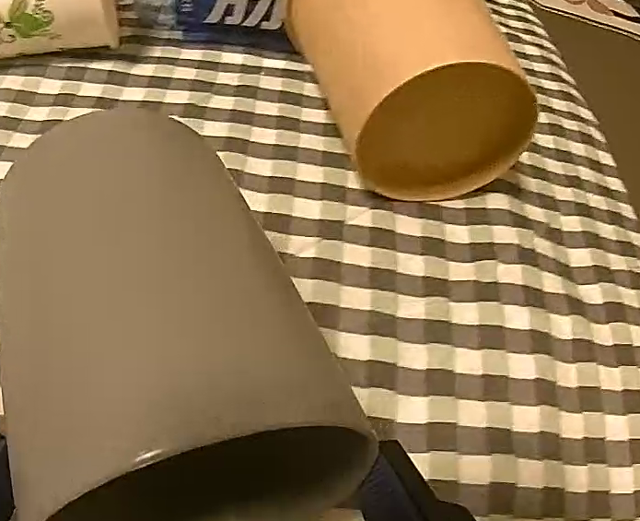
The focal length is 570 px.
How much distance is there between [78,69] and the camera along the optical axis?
0.242 metres

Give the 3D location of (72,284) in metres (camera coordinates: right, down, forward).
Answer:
(-0.044, 0.004, 0.094)

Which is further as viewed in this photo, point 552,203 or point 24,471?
point 552,203

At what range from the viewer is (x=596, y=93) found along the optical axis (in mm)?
752

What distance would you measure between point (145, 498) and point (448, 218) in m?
0.157

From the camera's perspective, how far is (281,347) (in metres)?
0.096

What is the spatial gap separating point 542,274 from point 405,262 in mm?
59

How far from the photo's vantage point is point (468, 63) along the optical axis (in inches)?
6.75

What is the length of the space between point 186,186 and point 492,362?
12.3cm

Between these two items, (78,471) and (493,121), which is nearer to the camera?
(78,471)

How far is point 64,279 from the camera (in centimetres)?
9.5

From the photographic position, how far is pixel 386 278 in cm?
20.0

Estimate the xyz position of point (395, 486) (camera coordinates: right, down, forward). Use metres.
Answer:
(0.015, 0.040, 0.096)

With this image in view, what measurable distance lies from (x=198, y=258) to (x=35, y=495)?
0.050 metres

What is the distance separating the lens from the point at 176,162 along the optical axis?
120mm

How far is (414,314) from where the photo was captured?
192 millimetres

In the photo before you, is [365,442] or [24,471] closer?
[24,471]

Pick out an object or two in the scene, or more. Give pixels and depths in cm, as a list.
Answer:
- grey cup [153,319]: 8.9 cm
- brown paper cup [412,62]: 17.4 cm
- checked tablecloth [467,338]: 19.0 cm
